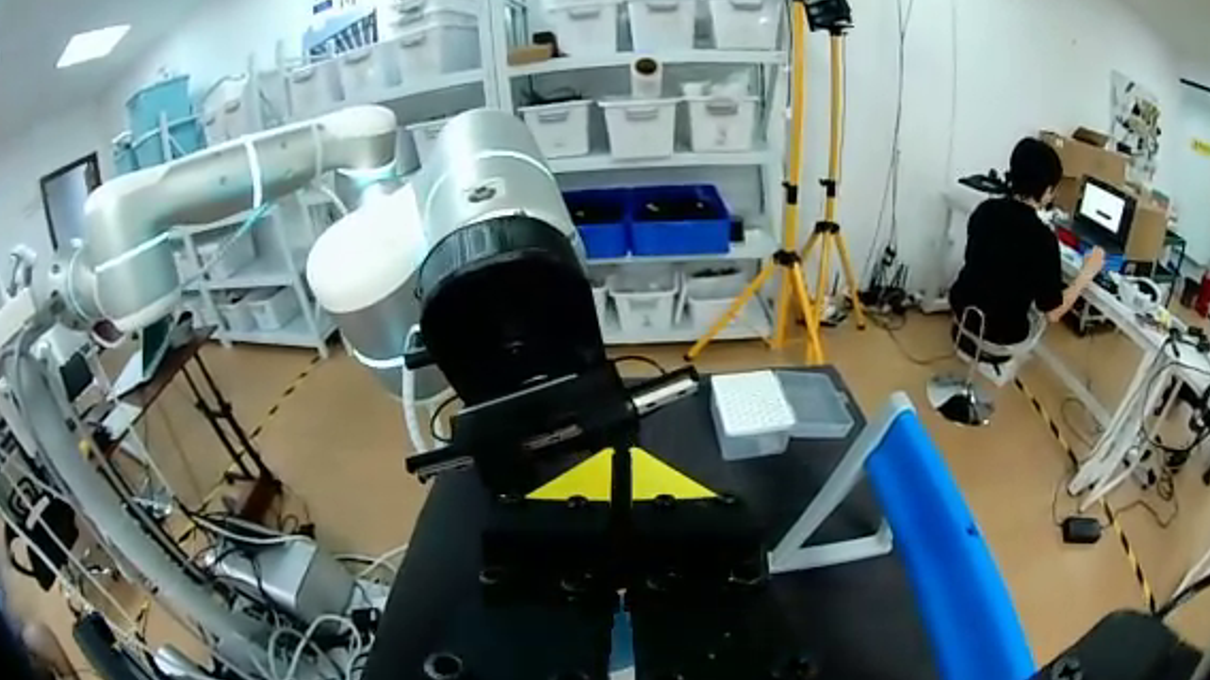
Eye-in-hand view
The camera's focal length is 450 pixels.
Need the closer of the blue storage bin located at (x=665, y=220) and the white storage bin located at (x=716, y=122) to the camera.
white storage bin
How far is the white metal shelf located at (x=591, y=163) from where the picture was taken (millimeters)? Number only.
1780
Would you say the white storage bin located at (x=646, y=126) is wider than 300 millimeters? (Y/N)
N
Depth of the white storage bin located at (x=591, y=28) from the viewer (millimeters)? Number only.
1588
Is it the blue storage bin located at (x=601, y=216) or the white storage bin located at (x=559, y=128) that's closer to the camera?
white storage bin
